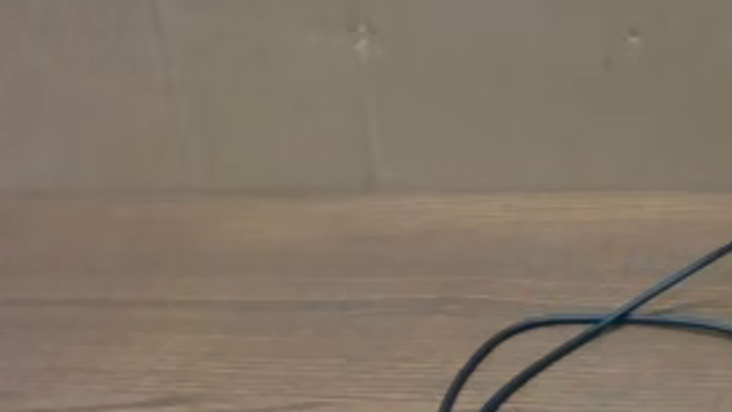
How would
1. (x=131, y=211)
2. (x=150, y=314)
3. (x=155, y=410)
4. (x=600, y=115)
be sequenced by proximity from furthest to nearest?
(x=131, y=211)
(x=600, y=115)
(x=150, y=314)
(x=155, y=410)

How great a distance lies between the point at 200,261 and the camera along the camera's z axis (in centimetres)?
59.0

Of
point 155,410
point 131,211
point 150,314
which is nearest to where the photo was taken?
point 155,410

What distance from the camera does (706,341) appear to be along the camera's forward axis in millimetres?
430

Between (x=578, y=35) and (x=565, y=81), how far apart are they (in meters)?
0.03

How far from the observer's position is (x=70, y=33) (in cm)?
68.4

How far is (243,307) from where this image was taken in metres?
0.53

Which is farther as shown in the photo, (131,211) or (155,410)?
(131,211)

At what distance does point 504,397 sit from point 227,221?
295mm

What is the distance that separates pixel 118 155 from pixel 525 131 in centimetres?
32.2

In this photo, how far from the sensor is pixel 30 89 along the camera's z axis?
2.338 ft

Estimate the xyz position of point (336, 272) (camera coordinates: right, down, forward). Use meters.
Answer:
(-0.016, 0.042, 0.553)

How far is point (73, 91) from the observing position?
704mm

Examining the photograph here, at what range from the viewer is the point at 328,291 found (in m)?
0.53

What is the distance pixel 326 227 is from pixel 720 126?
28.5 cm

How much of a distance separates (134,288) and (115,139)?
18.1cm

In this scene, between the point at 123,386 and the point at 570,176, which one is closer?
the point at 123,386

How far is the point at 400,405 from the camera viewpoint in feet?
1.38

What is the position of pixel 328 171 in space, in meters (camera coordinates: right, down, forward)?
(-0.025, -0.026, 0.671)

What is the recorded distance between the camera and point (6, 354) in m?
0.52

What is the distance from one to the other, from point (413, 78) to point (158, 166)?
8.71 inches

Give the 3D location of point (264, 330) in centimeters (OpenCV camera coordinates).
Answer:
(-5.4, 7.0, 50.1)
